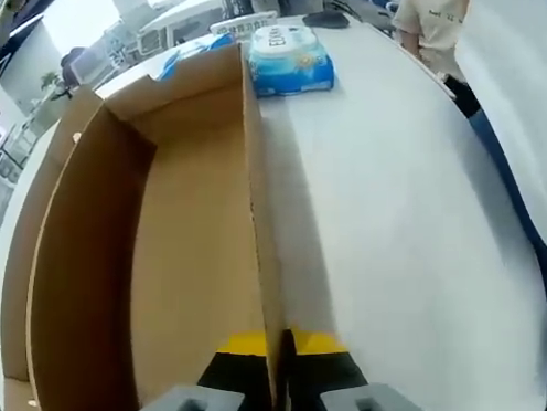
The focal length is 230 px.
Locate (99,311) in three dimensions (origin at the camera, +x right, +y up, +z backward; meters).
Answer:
(-0.145, -0.083, -0.137)

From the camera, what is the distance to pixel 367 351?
11.9cm

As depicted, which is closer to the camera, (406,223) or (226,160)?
(406,223)

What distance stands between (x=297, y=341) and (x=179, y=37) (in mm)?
2453

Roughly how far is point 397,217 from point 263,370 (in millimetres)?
145

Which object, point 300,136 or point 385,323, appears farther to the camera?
point 300,136

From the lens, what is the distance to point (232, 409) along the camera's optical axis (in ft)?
0.155

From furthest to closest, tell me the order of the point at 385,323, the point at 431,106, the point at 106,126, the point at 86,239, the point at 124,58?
the point at 124,58, the point at 431,106, the point at 106,126, the point at 86,239, the point at 385,323

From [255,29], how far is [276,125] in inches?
10.24

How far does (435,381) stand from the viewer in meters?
0.094

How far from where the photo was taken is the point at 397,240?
5.99 inches

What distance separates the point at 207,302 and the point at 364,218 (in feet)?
0.432

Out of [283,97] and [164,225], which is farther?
[283,97]

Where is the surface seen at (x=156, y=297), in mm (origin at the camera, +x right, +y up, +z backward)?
(-96, -72, -160)

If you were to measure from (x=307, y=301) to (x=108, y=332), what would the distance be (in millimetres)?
167

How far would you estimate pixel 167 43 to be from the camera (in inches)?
61.49

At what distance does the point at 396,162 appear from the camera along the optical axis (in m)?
0.185

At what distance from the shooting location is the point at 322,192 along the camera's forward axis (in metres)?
0.182

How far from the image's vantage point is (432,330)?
0.375ft

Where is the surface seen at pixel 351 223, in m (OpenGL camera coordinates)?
(0.058, -0.013, -0.165)

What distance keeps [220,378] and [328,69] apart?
280mm

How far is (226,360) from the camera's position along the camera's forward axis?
0.249 ft

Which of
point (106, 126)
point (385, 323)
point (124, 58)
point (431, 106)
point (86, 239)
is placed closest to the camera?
point (385, 323)
